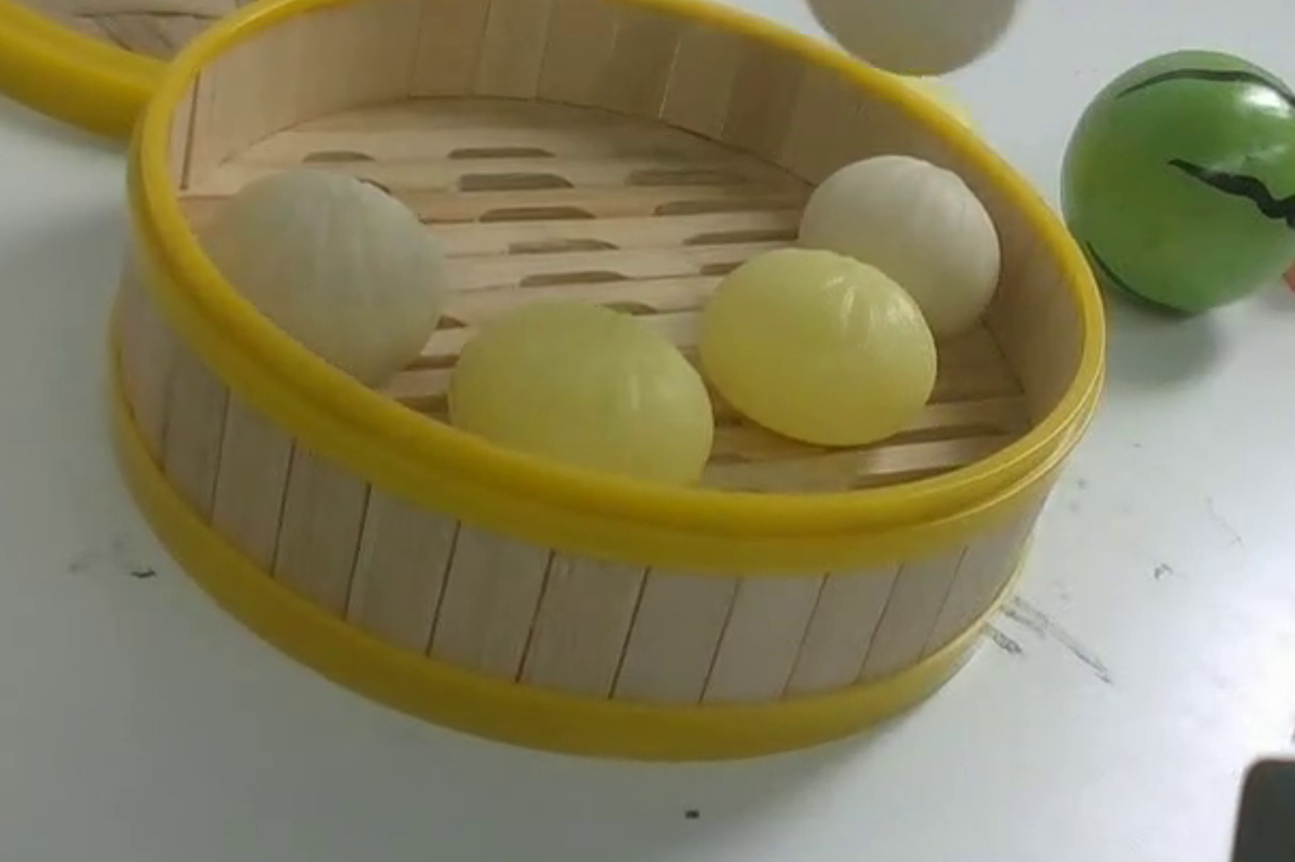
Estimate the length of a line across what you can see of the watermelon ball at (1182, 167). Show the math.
True size: about 7.4 cm
Edges: (1104, 90), (1284, 269)
Size in the image = sqrt((1284 - 1104)^2 + (269 - 90)^2) = 254 px
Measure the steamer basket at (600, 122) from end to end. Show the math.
True size: about 19.2 cm
Edges: (133, 233), (1042, 500)
Size in the image = sqrt((1042 - 133)^2 + (500 - 233)^2) = 947 px
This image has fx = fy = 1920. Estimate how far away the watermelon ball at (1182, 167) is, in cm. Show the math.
Distance = focal length * true size / size in the image = 1920 * 7.4 / 254 = 55.9 cm
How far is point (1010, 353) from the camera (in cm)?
47.6
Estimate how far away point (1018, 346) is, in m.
0.47
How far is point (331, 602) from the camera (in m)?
0.38
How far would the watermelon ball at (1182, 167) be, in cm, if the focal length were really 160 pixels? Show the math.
Distance = focal length * true size / size in the image = 160 * 7.4 / 254 = 4.7 cm
